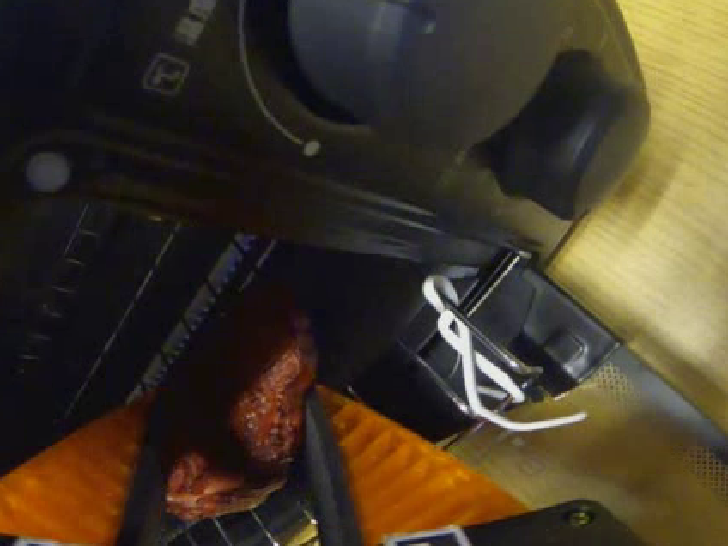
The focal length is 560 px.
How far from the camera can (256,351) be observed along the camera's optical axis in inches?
5.46

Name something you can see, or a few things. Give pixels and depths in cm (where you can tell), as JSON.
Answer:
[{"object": "door", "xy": [646, 467]}, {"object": "meat", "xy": [251, 407], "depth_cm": 13.1}]

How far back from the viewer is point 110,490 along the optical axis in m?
0.095

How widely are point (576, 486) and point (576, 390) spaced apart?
3.9 cm

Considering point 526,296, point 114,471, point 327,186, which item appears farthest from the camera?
point 526,296

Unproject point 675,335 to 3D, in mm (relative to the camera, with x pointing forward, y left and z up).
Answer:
(166, -108, -29)

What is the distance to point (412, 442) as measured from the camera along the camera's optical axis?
4.79 inches

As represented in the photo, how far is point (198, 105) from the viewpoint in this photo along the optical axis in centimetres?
5.6

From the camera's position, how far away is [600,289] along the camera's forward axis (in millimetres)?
184

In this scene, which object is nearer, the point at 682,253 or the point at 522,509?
the point at 522,509

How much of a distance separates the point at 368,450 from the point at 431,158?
0.073 meters

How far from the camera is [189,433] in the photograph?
0.417ft

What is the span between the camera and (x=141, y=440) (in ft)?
0.385

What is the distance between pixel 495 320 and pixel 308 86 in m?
0.114

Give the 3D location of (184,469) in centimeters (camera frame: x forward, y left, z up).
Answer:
(12.0, 3.9, -5.5)

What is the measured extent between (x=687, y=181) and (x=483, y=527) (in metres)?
0.144

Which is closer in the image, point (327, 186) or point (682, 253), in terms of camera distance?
point (327, 186)

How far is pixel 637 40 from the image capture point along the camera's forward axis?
17.1 centimetres
